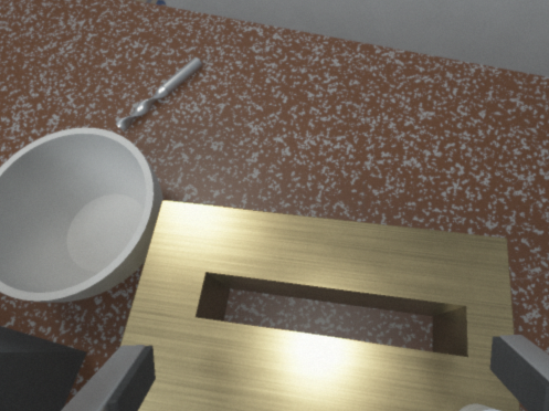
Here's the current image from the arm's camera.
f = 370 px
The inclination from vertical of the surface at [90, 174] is 33 deg.
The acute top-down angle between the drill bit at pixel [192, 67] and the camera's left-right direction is 47 deg.
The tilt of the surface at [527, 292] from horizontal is 0 deg.
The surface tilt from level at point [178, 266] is 0 deg.
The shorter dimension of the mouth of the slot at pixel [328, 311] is 18 mm.
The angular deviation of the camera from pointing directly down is 23 deg.
